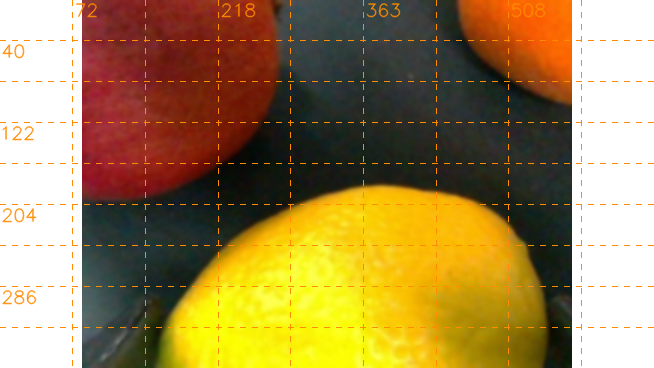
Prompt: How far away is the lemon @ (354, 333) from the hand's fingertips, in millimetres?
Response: 22 millimeters

